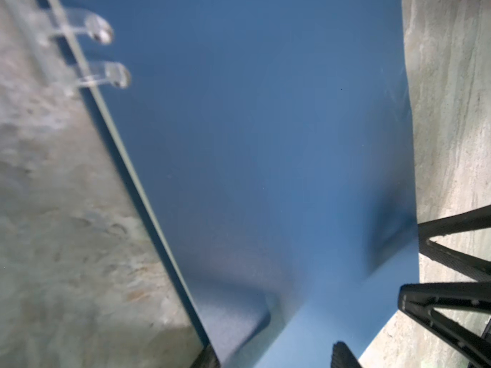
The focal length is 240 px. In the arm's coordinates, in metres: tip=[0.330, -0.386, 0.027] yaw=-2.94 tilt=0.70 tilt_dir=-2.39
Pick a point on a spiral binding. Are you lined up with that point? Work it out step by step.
Spiral binding: at (45, 25)
Spot straight below the gripper: (255, 329)
Gap right in the image ≈ -0.060 m
Gap up in the image ≈ 0.098 m
Image right, in the arm's axes = (cos(yaw), sin(yaw)) = (cos(-2.94), sin(-2.94)) = (-0.980, -0.200)
Image up, in the arm's axes = (-sin(yaw), cos(yaw)) = (0.200, -0.980)
Move = gap right × image right + gap up × image up = -0.060 × (-0.980, -0.200) + 0.098 × (0.200, -0.980) = (0.078, -0.084) m
Target = tip + move = (0.330, -0.386) + (0.078, -0.084) = (0.408, -0.470) m
Distance to move = √(0.078² + (-0.084)²) = 0.115 m
Lined up (within 0.02 m)? 0.115 ≥ 0.02, so no
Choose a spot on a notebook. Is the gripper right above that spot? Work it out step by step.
Notebook: at (245, 98)
Spot straight below the gripper: (255, 329)
Gap right in the image ≈ -0.007 m
Gap up in the image ≈ 0.089 m
Image right, in the arm's axes = (cos(yaw), sin(yaw)) = (cos(-2.94), sin(-2.94)) = (-0.980, -0.200)
Image up, in the arm's axes = (-sin(yaw), cos(yaw)) = (0.200, -0.980)
Move = gap right × image right + gap up × image up = -0.007 × (-0.980, -0.200) + 0.089 × (0.200, -0.980) = (0.025, -0.086) m
Target = tip + move = (0.330, -0.386) + (0.025, -0.086) = (0.355, -0.472) m
Distance to move = √(0.025² + (-0.086)²) = 0.090 m
Lined up (within 0.02 m)? 0.090 ≥ 0.02, so no
